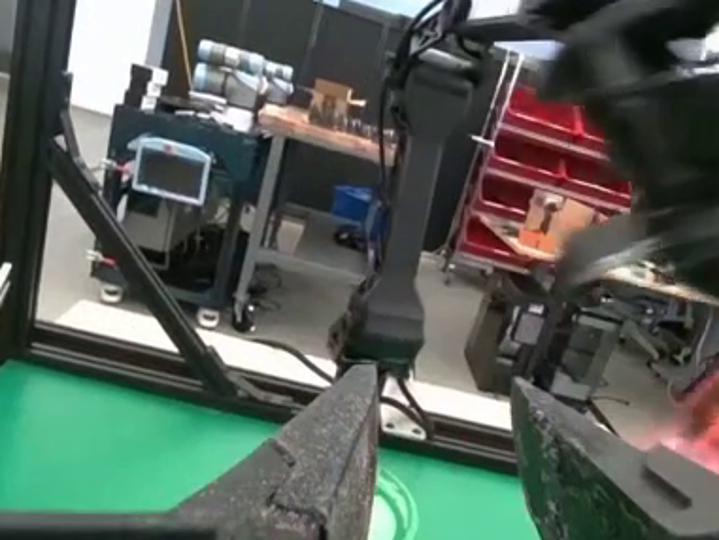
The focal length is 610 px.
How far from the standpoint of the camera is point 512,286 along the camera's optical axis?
2.793m

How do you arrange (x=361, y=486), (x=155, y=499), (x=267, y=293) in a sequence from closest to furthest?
(x=361, y=486), (x=155, y=499), (x=267, y=293)

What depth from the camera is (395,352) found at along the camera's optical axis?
0.611 meters

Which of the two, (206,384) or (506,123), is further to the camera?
(506,123)

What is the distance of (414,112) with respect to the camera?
0.596 meters

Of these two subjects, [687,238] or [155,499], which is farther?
[155,499]

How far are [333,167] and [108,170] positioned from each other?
135.9cm

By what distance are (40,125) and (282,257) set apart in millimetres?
2256

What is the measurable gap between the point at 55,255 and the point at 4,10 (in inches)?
109.03

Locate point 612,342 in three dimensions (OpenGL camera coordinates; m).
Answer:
(1.135, -0.327, -2.693)

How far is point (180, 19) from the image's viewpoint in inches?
143.44

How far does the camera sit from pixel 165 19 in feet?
12.280

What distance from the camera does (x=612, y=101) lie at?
322 mm

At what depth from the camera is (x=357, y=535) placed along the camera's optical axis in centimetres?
8.0

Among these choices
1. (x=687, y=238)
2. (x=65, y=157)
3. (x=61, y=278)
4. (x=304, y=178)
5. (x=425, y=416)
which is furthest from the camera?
(x=304, y=178)

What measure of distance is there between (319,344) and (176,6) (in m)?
2.327

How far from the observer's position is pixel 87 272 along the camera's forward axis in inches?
103.95

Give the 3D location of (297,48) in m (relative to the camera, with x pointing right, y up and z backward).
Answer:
(-0.371, 1.328, -3.696)

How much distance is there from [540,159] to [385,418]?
3484 mm

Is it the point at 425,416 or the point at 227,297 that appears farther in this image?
the point at 227,297

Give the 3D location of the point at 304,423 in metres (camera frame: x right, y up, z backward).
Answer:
(-0.007, -0.020, -0.081)

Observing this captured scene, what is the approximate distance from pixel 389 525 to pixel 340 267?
2.365 metres

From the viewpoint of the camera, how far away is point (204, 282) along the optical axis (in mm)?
2767
